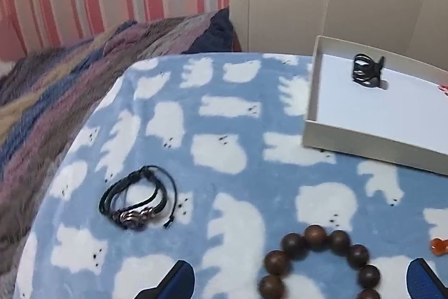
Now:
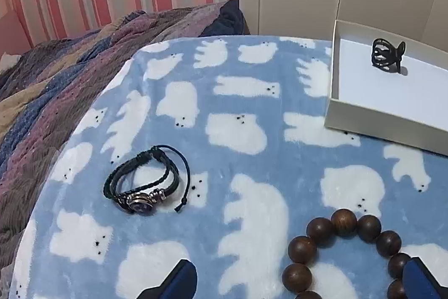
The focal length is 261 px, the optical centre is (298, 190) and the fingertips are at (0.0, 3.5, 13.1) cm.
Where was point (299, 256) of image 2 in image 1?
[273, 268]
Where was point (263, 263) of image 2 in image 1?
[242, 274]
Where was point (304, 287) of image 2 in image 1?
[277, 296]
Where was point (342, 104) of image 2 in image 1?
[318, 125]
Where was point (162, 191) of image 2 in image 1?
[152, 209]
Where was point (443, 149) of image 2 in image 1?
[418, 163]
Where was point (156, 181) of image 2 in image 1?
[147, 199]
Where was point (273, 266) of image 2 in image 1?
[250, 277]
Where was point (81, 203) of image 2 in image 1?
[79, 219]
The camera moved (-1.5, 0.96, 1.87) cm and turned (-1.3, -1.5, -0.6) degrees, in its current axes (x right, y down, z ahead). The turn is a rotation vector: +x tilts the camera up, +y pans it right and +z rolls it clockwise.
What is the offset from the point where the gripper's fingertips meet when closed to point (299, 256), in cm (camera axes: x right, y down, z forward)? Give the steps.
In image 1: (273, 268)
Lens distortion: small
Without the rotation = (273, 268) rotated by (1.3, 1.5, 0.6) degrees = (279, 261)
Shift in x = 279 - 299 = -20 px
Pixels from centre = 279 - 298 = -19 px
Depth = (focal length · move right - pixels from centre · move ahead) / shift = (261 · (-1.5) - (-19) · 1.87) / (-20) = (-391.5 - (-35.53)) / (-20) = -355.97 / (-20) = 17.8 cm
Right of the camera = (x - centre x) · depth / focal length = (299 - 298) · 17.8 / 261 = 0.1 cm
Down from the camera = (y - centre y) · depth / focal length = (256 - 190) · 17.8 / 261 = 4.5 cm
From the fingertips = (right, down, depth) - fingertips = (0.1, 4.5, 17.8) - (0.0, 3.5, 13.1) = (0.1, 1.0, 4.7) cm
Between the fingers? no
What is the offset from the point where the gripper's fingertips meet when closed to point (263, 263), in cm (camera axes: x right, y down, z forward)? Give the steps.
In image 1: (242, 274)
Lens distortion: too large to triangulate
Depth by eye ≈ 17.5 cm
Right of the camera ≈ -2.5 cm
Down from the camera ≈ 5.1 cm
From the fingertips = (right, down, depth) - fingertips = (-2.5, 5.1, 17.5) - (0.0, 3.5, 13.1) = (-2.5, 1.6, 4.4) cm
Between the fingers? no
